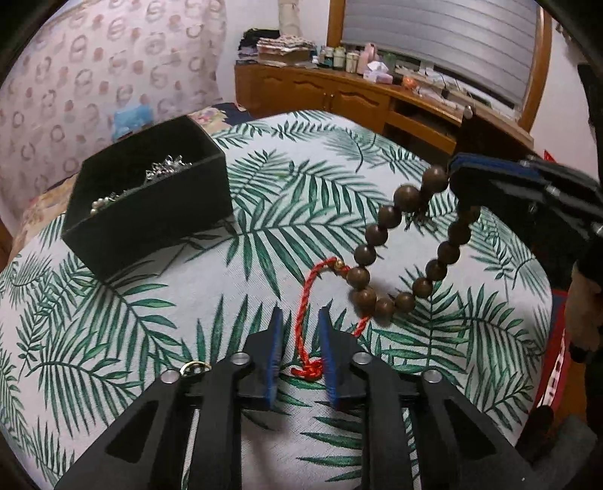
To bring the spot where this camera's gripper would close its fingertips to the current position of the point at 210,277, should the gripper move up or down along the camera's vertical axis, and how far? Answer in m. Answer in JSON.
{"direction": "up", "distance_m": 0.021}

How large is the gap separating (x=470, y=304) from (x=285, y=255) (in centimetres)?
15.2

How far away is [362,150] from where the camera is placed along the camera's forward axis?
10.65 inches

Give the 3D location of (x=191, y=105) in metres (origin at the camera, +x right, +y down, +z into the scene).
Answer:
(-0.930, -1.275, 1.492)

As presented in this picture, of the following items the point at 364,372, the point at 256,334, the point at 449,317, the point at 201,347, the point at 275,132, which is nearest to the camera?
the point at 364,372

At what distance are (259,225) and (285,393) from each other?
121mm

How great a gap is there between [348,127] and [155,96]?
1.88 meters

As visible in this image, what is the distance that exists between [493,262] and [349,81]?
1.25 metres

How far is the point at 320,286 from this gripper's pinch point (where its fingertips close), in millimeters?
27

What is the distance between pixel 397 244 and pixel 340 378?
0.13 m

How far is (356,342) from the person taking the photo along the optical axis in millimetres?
92

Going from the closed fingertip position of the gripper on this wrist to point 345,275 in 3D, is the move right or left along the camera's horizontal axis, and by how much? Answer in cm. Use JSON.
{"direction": "right", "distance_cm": 3.0}

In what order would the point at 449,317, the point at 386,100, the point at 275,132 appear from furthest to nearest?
the point at 386,100 → the point at 275,132 → the point at 449,317

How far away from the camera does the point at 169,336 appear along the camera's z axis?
0.12 metres

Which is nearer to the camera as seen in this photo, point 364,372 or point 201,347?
point 364,372

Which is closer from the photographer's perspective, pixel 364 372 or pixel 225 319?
pixel 364 372

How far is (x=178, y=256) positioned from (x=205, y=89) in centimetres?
207.5

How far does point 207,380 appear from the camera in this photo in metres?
0.07

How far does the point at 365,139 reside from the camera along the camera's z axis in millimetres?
292

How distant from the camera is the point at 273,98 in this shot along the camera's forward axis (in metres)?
1.45

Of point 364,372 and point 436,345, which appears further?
point 436,345

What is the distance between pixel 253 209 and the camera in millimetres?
186

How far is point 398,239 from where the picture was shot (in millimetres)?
180

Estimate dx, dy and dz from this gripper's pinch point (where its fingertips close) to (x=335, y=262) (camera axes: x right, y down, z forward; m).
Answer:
(0.024, -0.031, 0.029)

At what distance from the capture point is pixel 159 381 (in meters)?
0.06

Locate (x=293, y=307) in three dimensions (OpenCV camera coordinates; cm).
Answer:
(-0.5, 3.1, 13.8)

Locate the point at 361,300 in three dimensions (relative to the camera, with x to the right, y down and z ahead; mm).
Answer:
(36, 26, 136)
